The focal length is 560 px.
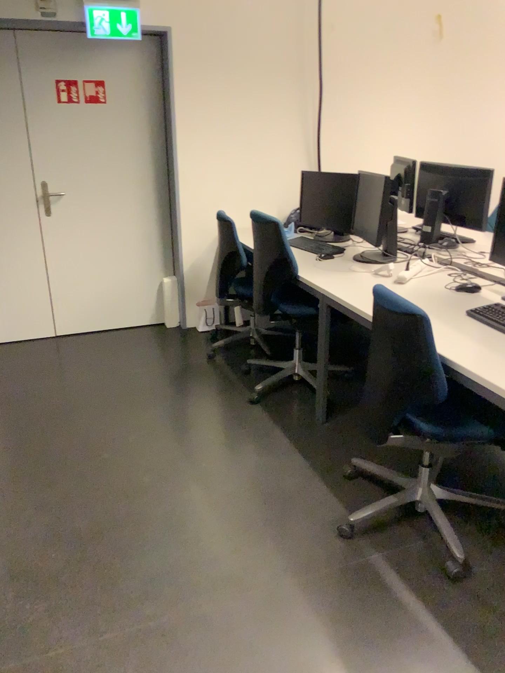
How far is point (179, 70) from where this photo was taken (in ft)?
11.9

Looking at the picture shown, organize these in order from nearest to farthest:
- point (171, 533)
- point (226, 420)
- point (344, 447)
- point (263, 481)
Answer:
point (171, 533)
point (263, 481)
point (344, 447)
point (226, 420)

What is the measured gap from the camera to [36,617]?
176cm

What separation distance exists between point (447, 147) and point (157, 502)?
3.67m

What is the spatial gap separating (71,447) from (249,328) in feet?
3.71

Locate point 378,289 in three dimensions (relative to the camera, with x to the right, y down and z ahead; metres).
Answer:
(0.45, -0.14, 1.99)

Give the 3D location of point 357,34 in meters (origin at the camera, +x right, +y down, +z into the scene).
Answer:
(0.75, -2.09, 3.95)

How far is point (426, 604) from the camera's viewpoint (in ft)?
5.96

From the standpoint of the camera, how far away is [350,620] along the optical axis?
69.3 inches

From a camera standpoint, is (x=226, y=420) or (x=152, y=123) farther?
(x=152, y=123)

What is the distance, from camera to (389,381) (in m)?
1.89

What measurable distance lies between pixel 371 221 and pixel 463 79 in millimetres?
2208

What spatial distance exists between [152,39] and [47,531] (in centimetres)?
302

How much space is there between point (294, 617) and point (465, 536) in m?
0.77

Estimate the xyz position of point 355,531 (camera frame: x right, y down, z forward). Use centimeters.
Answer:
(39, 76, 210)

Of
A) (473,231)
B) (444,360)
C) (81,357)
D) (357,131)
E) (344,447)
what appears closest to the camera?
(444,360)

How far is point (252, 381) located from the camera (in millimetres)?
3314

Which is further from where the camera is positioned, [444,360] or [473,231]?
[473,231]

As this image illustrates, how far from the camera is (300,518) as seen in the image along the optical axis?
221 centimetres

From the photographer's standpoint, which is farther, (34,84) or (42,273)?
(42,273)

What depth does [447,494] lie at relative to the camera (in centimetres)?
231

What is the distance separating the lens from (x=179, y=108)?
3.69m

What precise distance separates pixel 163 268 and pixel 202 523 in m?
2.37
